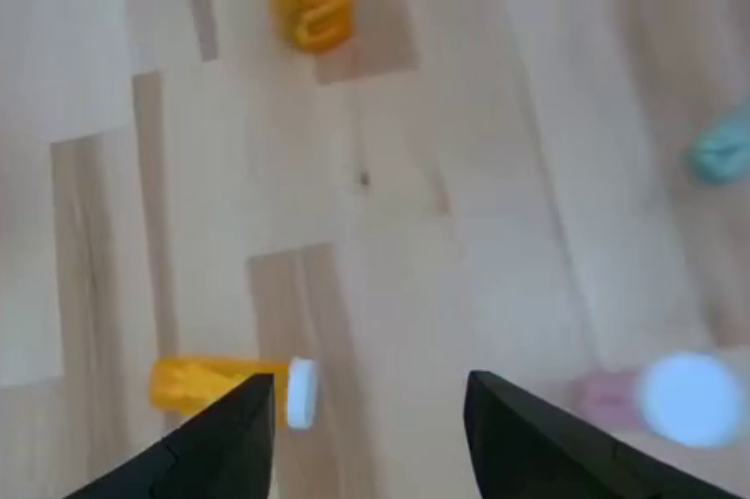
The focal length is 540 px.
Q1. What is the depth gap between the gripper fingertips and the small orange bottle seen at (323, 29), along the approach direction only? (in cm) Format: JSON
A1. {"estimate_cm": 17.4}

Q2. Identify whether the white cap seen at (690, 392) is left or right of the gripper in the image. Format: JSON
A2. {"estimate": "right"}

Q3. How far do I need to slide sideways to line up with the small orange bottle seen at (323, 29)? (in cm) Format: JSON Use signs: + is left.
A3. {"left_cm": 1.0}

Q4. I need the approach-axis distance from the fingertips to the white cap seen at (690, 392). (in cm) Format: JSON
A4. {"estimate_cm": 3.6}

